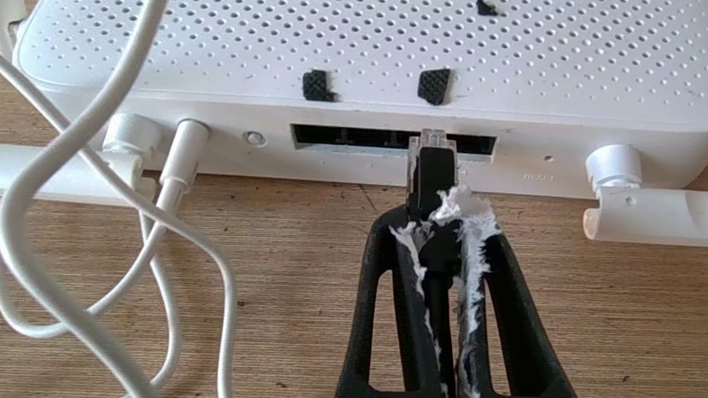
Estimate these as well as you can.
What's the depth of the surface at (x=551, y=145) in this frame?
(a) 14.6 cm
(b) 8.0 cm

(a)

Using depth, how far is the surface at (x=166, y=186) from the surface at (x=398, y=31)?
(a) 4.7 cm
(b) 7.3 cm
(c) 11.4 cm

(b)

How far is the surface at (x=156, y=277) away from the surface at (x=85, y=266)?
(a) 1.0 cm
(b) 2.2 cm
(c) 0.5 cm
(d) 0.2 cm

(b)

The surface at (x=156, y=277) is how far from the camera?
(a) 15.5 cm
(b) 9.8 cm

(a)

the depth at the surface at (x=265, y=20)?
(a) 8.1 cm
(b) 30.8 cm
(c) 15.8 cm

(c)

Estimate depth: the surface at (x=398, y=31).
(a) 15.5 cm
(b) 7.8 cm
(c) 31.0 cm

(a)

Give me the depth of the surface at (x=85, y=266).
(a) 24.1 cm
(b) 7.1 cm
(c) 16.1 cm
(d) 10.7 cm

(c)

